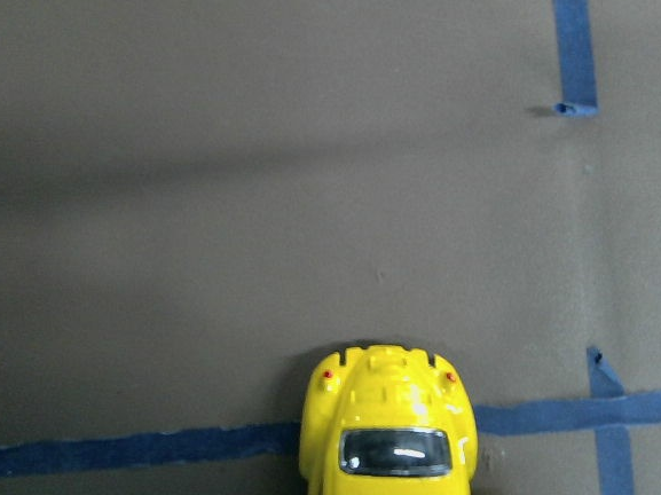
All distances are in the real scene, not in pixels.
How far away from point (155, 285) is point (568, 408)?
13.0 centimetres

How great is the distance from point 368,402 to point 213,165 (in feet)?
0.27

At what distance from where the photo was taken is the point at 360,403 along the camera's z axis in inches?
5.22

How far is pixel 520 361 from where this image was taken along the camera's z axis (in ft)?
0.52

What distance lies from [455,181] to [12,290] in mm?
138

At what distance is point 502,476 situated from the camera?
157mm

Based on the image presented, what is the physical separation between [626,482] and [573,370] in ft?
0.12

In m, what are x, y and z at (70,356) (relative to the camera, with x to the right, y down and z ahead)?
(-0.079, 0.033, 0.161)

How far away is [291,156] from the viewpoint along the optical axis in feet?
0.53

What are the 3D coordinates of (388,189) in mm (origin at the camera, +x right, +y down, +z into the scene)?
(18, -17, 160)

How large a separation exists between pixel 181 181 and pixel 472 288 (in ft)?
0.31

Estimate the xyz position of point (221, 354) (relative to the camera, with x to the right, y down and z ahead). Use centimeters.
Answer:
(-3.3, 3.2, 16.0)

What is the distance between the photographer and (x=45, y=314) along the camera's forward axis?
161mm

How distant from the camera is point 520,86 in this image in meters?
0.16

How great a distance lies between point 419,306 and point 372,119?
0.06m

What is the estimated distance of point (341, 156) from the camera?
0.527ft

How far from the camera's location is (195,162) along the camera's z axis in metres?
0.16

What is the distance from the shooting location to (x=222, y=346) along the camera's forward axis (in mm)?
160
